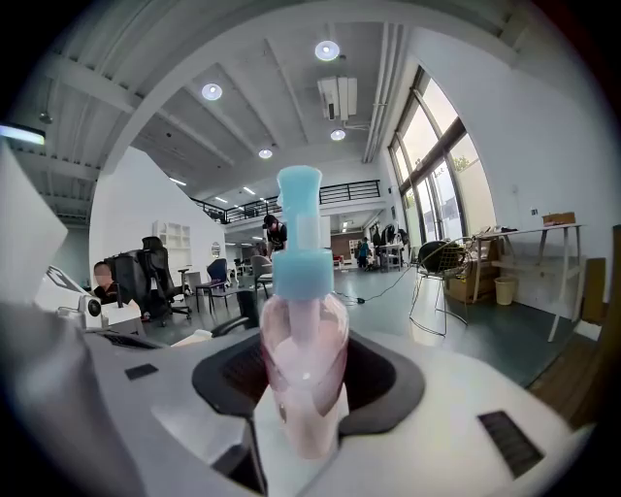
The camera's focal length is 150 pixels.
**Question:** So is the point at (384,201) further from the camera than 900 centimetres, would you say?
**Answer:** No.

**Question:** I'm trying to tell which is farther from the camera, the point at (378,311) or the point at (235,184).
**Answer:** The point at (235,184).

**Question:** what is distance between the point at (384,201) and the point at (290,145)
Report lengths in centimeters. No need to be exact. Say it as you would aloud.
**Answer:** Four hundred seventy-eight centimetres.

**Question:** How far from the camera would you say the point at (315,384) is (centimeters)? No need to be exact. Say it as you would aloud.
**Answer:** Seven centimetres.

